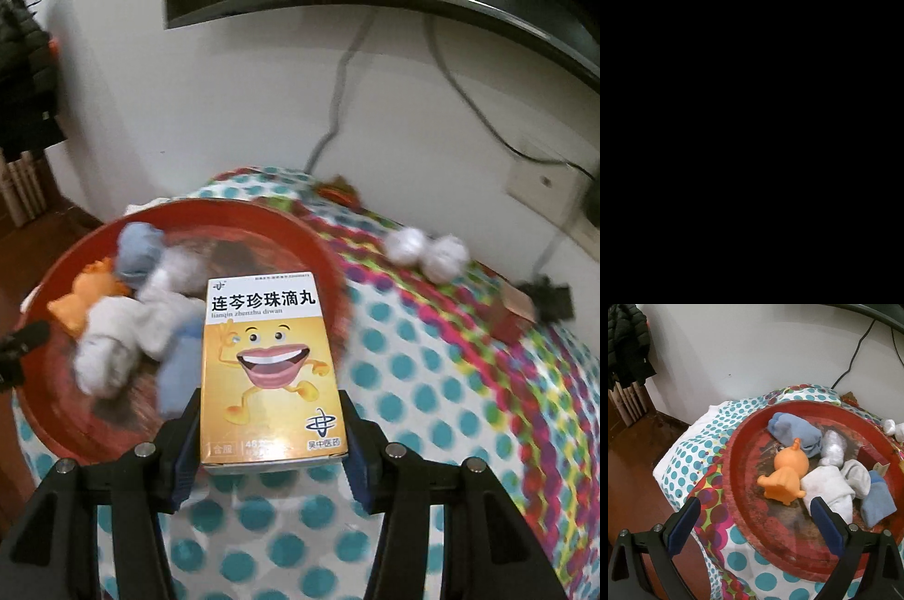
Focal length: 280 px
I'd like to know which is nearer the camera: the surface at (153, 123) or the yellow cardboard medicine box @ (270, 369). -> the yellow cardboard medicine box @ (270, 369)
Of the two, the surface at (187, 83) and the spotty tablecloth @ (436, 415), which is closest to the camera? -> the spotty tablecloth @ (436, 415)
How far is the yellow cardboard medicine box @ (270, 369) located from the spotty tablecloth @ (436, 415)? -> about 173 mm
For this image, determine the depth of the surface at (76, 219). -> about 1336 mm
